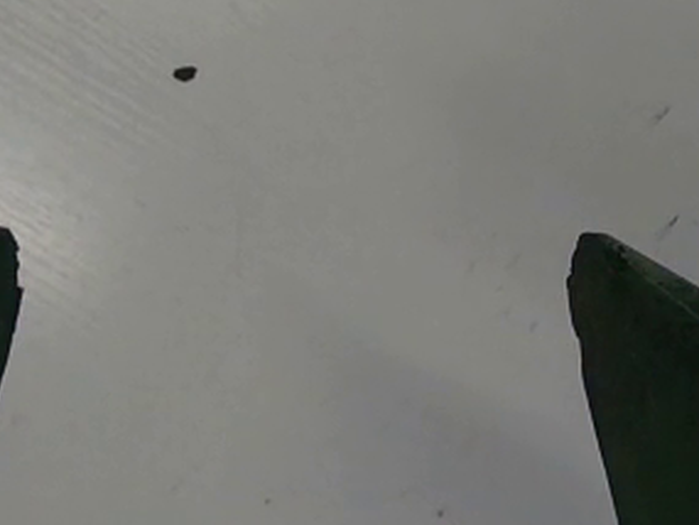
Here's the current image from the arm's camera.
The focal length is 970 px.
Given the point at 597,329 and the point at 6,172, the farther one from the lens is the point at 6,172.
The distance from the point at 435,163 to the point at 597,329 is 7.4 inches.
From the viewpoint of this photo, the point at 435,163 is 12.5 inches away.
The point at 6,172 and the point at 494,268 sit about 6.6 inches from each other.
